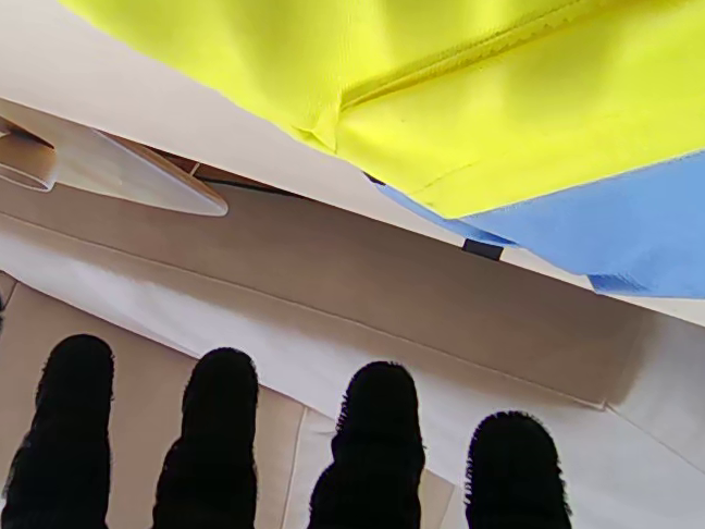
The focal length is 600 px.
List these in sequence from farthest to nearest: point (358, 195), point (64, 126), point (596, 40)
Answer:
point (64, 126) → point (358, 195) → point (596, 40)

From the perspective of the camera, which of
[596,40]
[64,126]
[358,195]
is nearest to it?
[596,40]

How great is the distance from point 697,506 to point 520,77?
1.397 ft

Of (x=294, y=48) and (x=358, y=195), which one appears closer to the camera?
(x=294, y=48)

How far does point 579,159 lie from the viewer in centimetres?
19.1

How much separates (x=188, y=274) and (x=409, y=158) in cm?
40.3

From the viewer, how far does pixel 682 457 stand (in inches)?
19.44

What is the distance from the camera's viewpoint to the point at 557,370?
51.0 centimetres

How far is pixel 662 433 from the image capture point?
1.634 ft

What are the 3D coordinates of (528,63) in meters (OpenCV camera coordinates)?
(0.043, -0.051, 0.167)

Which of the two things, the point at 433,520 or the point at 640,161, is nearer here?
the point at 640,161

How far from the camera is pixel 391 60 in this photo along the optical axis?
0.186 metres

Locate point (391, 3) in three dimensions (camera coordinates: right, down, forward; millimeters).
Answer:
(9, -70, 165)

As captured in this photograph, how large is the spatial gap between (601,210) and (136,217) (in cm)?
48.7

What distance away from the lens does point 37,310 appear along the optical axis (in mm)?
623

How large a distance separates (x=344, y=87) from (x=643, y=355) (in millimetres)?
401

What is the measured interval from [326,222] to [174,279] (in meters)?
0.159

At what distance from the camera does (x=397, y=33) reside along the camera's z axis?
175 millimetres

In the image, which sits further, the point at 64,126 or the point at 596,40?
the point at 64,126

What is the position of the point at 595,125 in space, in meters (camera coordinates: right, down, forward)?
(0.062, -0.037, 0.179)

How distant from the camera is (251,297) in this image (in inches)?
21.58

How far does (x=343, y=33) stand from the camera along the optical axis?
0.576 feet

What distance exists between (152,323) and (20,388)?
17.5 centimetres
